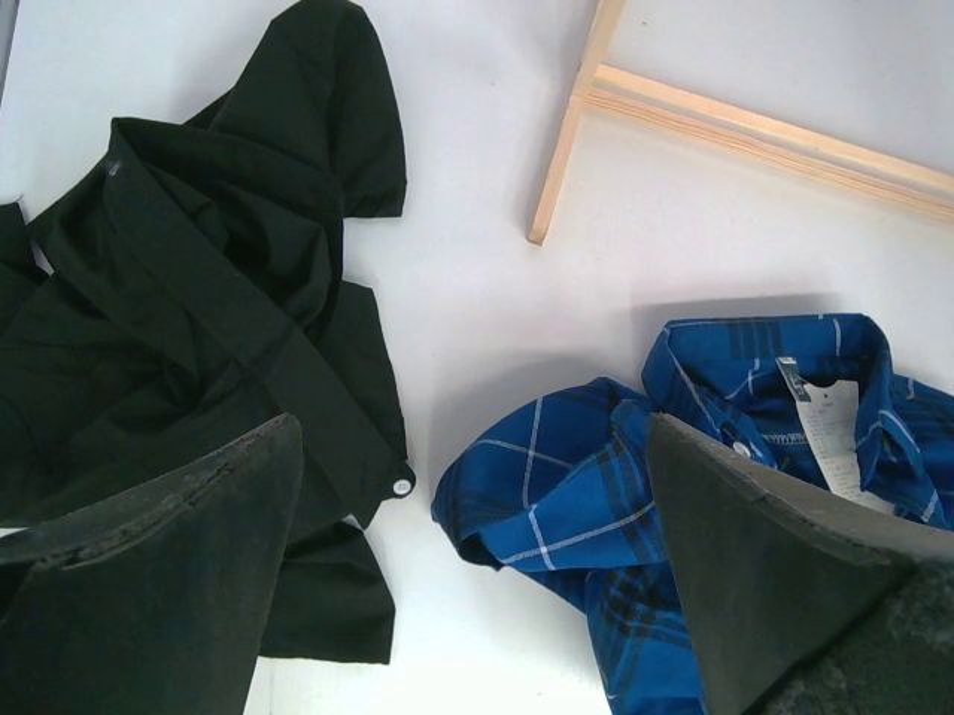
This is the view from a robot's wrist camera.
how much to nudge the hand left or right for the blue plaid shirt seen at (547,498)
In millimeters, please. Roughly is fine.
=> About 39 mm to the right.
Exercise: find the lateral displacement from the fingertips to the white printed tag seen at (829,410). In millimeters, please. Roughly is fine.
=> Best guess: 249 mm to the right.
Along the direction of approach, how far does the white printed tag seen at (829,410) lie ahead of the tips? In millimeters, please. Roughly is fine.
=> 150 mm ahead.
